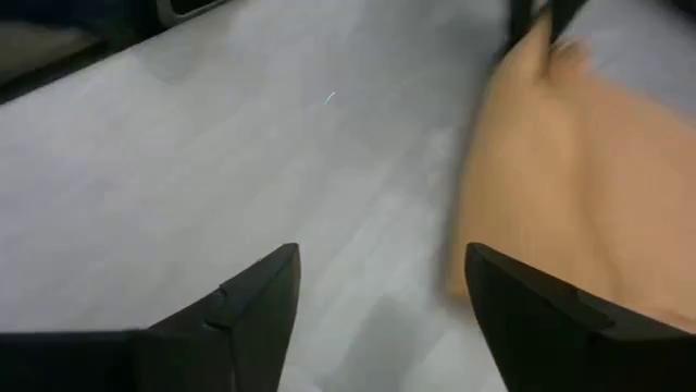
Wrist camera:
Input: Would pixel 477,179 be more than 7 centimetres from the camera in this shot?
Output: Yes.
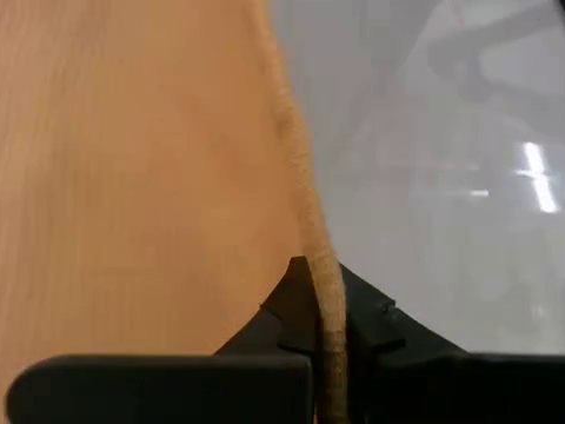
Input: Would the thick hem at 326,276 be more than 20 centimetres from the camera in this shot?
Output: No.
